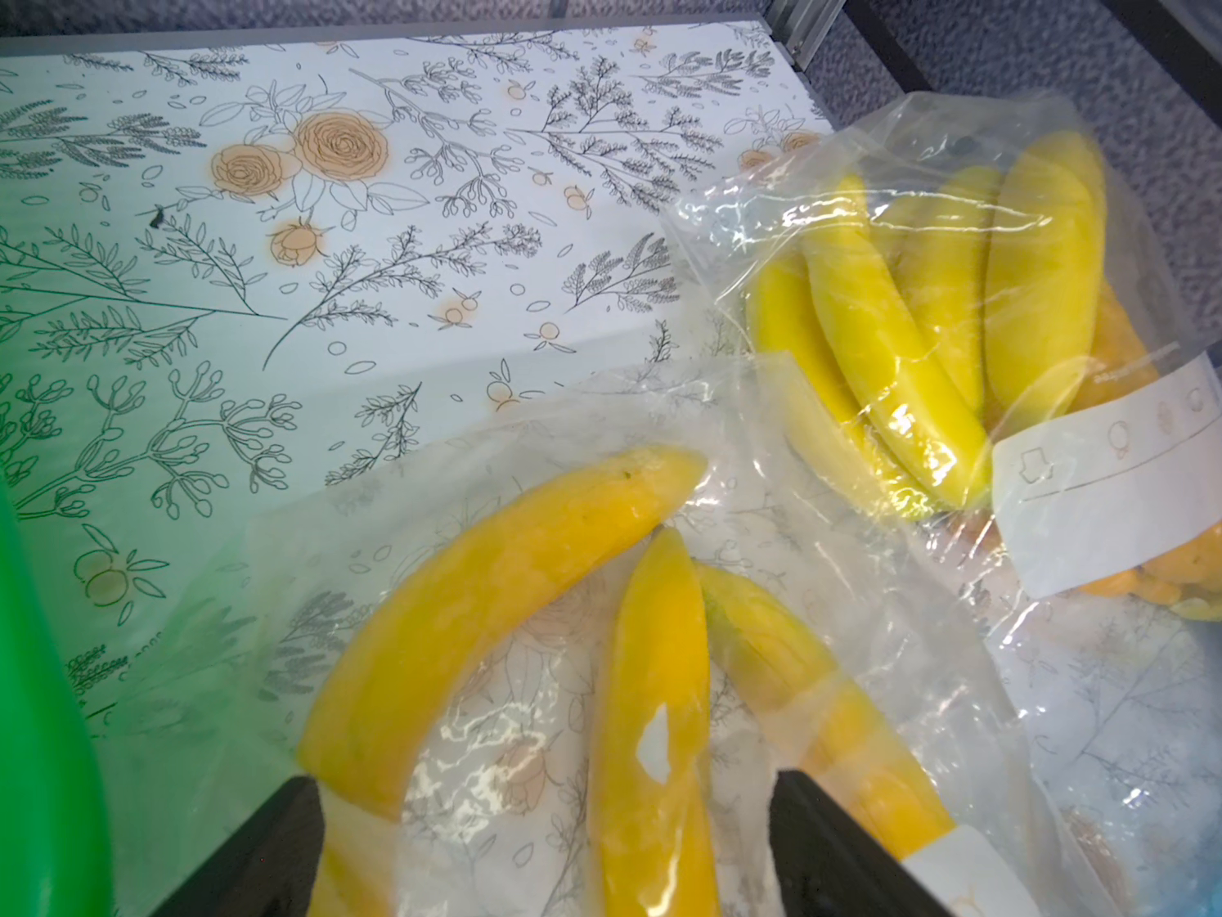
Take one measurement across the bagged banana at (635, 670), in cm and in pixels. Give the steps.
Physical size: about 30.3 cm
Endpoints: (132, 670), (995, 670)
Size in pixels = 995 - 132 = 863 px
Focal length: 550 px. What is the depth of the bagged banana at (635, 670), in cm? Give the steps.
Distance = focal length * physical size / size in pixels = 550 * 30.3 / 863 = 19.3 cm
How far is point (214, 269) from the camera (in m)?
0.207
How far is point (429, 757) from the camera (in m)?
0.167
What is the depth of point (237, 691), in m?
0.161
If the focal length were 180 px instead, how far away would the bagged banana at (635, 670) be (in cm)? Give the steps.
Distance = focal length * physical size / size in pixels = 180 * 30.3 / 863 = 6.3 cm
